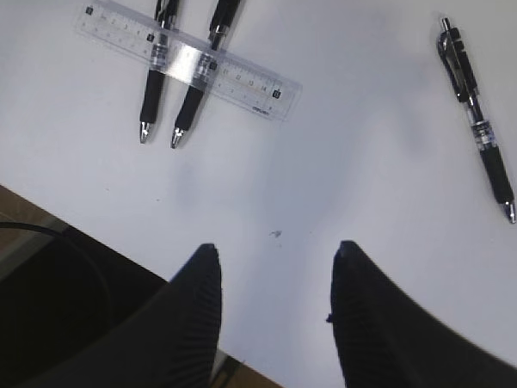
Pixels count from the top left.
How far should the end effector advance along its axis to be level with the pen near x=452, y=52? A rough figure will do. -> About 19 cm.
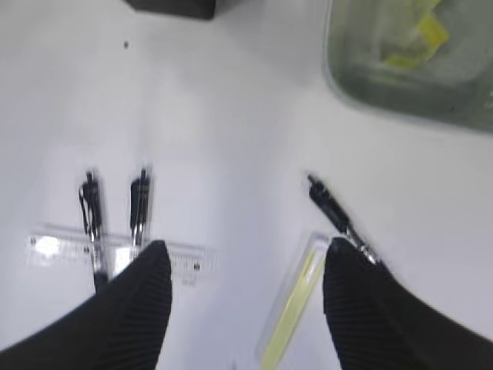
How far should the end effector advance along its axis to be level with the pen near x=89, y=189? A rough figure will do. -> About 20 cm.
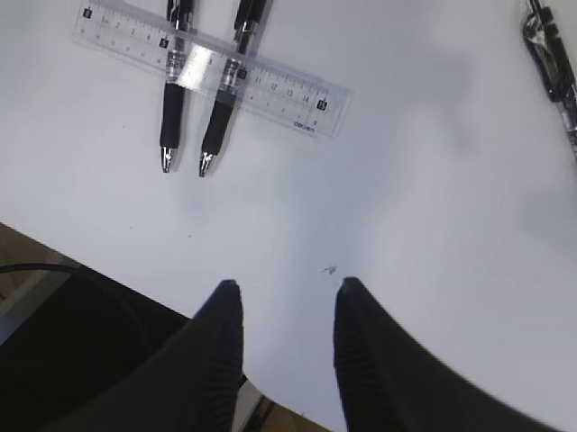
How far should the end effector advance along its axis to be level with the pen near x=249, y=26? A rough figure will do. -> About 18 cm.
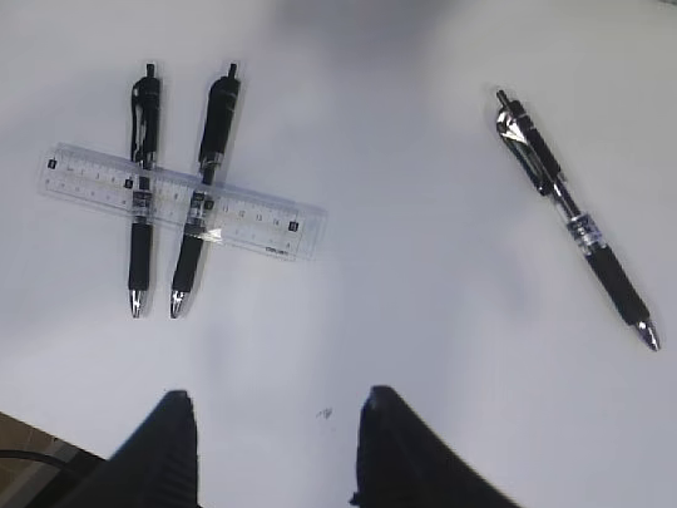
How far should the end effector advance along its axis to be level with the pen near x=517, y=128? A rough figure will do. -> About 21 cm.
